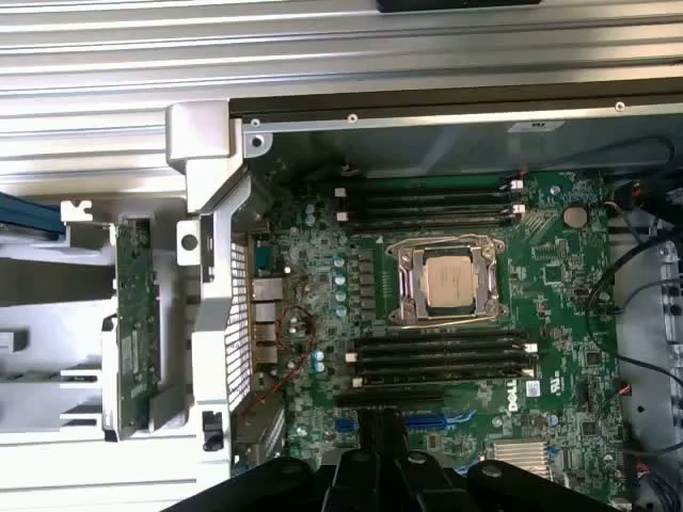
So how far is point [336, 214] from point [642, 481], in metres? Just about 0.342 m.
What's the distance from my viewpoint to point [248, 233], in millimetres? 334 mm or so.
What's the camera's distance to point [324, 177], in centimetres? Looks like 34.4 cm.
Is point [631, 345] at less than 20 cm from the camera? No.
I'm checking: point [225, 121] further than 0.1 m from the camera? Yes.
